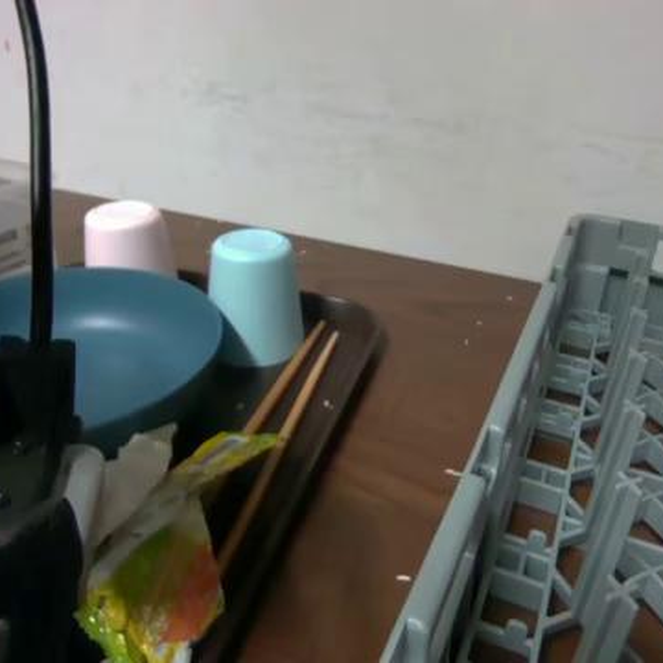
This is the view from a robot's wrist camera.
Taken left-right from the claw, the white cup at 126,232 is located 19.7 cm left.
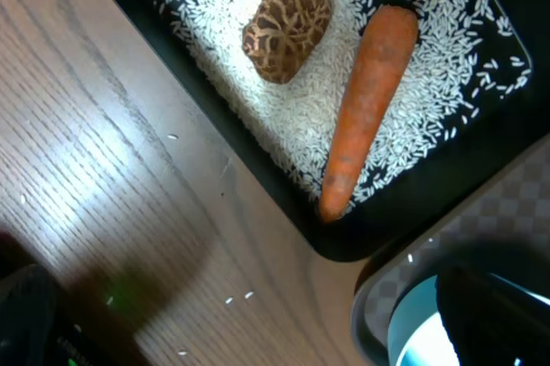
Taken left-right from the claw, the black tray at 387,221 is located 9.1 cm right.
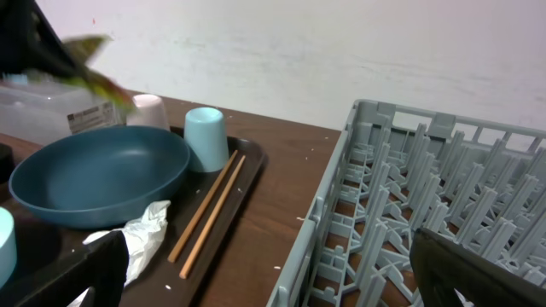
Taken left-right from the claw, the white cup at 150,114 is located 19.5 cm left.
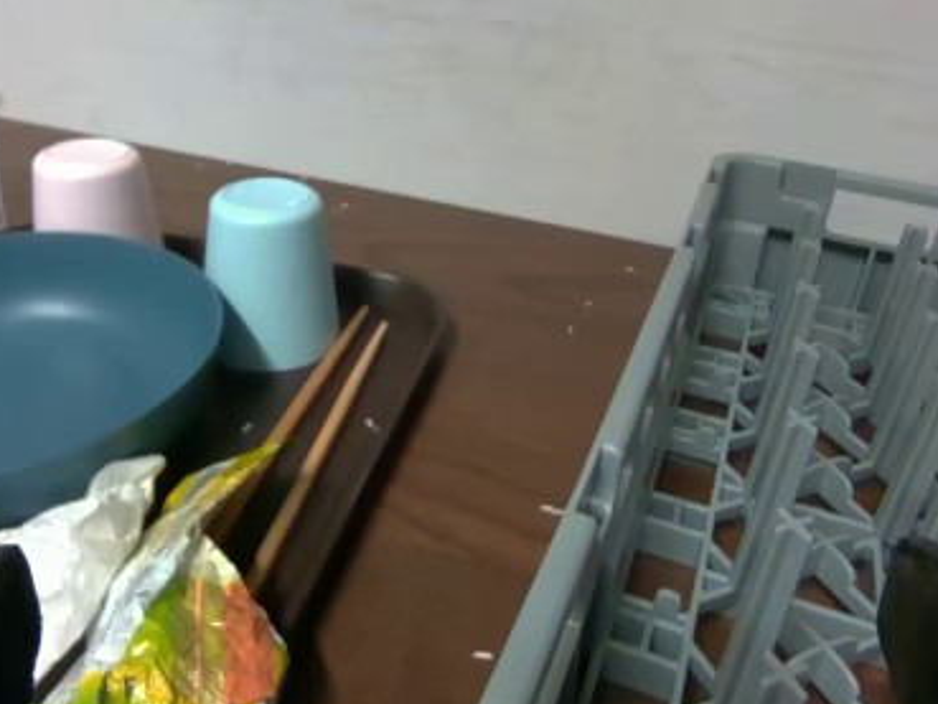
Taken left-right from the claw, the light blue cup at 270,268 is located 9.7 cm left.
